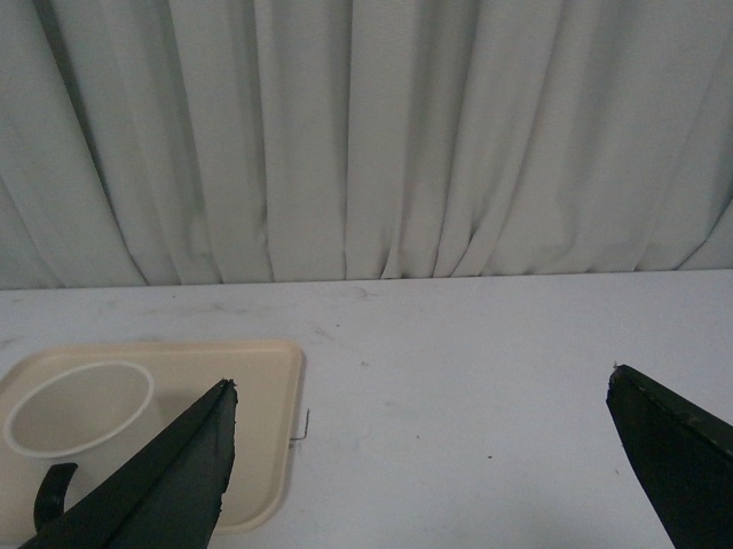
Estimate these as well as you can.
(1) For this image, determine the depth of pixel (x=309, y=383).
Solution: about 48.1 centimeters
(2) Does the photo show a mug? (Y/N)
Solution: Y
